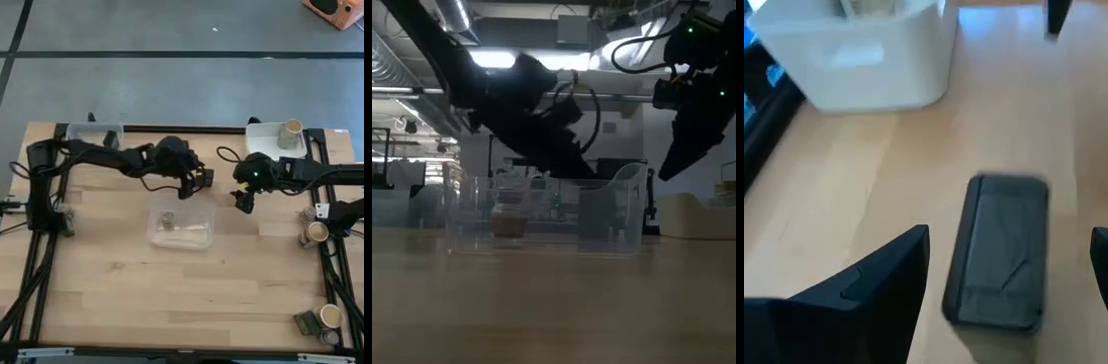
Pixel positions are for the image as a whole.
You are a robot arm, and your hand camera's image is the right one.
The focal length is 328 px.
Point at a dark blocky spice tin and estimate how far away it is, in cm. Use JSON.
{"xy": [998, 251], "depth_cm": 11.2}
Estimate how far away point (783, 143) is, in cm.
27.3
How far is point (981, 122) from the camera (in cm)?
26.2
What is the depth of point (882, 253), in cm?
8.3
